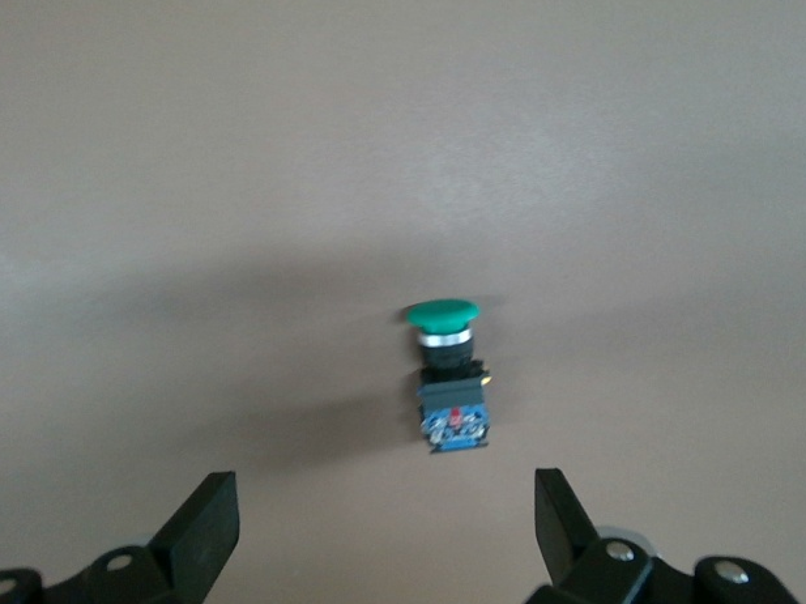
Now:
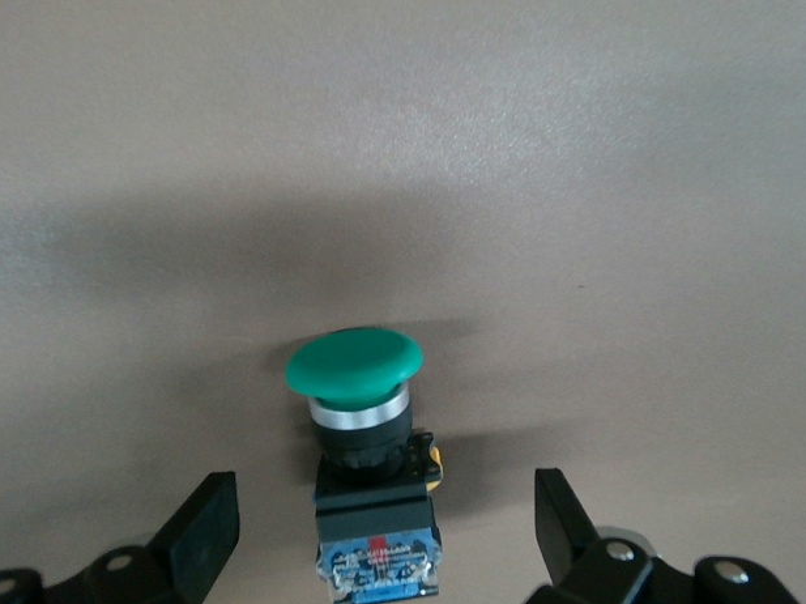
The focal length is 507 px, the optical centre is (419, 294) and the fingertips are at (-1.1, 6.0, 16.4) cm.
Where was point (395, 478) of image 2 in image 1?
[464, 376]
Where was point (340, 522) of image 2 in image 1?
[435, 399]
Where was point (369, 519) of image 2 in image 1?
[451, 398]
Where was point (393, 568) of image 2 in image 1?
[463, 428]
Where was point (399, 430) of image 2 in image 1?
[467, 349]
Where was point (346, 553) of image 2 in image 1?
[438, 418]
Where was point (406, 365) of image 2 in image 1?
[470, 313]
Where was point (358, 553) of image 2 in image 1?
[444, 418]
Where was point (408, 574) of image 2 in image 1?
[471, 432]
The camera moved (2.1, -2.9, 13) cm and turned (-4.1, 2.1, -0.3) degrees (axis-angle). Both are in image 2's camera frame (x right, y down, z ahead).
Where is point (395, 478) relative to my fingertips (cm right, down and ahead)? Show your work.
In image 1: (464, 376)
Lens distortion: small
Corrected for the turn = (464, 376) rotated by (4.1, -2.1, 0.3) degrees = (445, 339)
Shift in y = 339 - 478 = -139 px
Pixels from centre = 339 - 294 = 45 px
Depth = (focal length · move down - pixels from centre · move ahead) / shift = (507 · (-2.9) - 45 · 13) / (-139) = (-1470.3 - 585) / (-139) = -2055.3 / (-139) = 14.8 cm
Right of the camera = (x - centre x) · depth / focal length = (395 - 419) · 14.8 / 507 = -0.7 cm
Down from the camera = (y - centre y) · depth / focal length = (478 - 294) · 14.8 / 507 = 5.4 cm
Offset = (right, down, depth) - fingertips = (-0.7, 5.4, 14.8) - (-1.1, 6.0, 16.4) = (0.4, -0.6, -1.6) cm
Between the fingers? yes
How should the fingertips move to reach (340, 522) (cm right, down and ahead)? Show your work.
In image 1: (435, 399)
Lens distortion: small
Corrected for the turn = (435, 399) rotated by (4.1, -2.1, 0.3) degrees = (416, 362)
Shift in y = 362 - 522 = -160 px
Pixels from centre = 362 - 294 = 68 px
Depth = (focal length · move down - pixels from centre · move ahead) / shift = (507 · (-2.9) - 68 · 13) / (-160) = (-1470.3 - 884) / (-160) = -2354.3 / (-160) = 14.7 cm
Right of the camera = (x - centre x) · depth / focal length = (340 - 419) · 14.7 / 507 = -2.3 cm
Down from the camera = (y - centre y) · depth / focal length = (522 - 294) · 14.7 / 507 = 6.6 cm
Offset = (right, down, depth) - fingertips = (-2.3, 6.6, 14.7) - (-1.1, 6.0, 16.4) = (-1.2, 0.6, -1.7) cm
Between the fingers? yes
